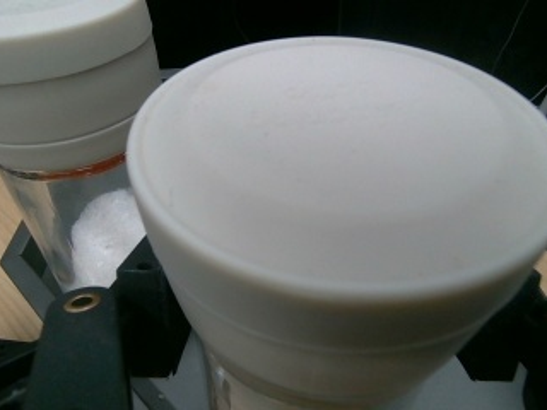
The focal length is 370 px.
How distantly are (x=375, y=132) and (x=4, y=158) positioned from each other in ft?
0.317

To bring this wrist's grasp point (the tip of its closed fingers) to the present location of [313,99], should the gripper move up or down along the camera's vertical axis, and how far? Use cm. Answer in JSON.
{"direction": "up", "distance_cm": 2.4}

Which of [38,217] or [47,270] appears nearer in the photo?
[38,217]

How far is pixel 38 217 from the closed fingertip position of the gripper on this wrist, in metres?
0.083

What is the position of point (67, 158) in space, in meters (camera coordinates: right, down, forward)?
(-0.055, -0.013, 0.099)

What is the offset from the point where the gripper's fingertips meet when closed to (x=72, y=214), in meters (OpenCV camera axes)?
(-0.071, -0.004, 0.001)

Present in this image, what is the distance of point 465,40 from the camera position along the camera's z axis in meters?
2.066

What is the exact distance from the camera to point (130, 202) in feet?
0.384

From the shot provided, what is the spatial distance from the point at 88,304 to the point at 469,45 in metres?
2.486

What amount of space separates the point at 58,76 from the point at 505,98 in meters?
0.093

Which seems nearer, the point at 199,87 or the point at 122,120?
the point at 199,87

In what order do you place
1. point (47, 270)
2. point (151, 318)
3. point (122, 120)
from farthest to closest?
point (47, 270) → point (122, 120) → point (151, 318)

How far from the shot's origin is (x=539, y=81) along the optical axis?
2071 mm

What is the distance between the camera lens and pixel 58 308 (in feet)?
0.207

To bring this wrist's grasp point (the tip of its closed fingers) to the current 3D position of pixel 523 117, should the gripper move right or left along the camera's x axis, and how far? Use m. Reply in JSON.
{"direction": "right", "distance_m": 0.031}

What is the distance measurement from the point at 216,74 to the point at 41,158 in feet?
0.199

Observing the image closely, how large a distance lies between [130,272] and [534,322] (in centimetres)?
7.6

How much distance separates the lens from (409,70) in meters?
0.068

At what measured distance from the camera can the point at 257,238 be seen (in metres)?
0.045

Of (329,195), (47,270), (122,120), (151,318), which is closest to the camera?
(329,195)

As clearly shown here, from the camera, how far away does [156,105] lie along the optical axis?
0.200 feet

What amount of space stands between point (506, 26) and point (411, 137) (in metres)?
2.454

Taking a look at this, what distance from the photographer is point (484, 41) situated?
80.26 inches

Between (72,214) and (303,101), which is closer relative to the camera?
(303,101)

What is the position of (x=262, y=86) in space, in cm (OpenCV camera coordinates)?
(-0.2, -2.1, 6.4)

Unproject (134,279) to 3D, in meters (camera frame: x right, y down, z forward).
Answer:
(-0.027, 0.014, 0.072)

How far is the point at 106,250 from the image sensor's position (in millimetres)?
107
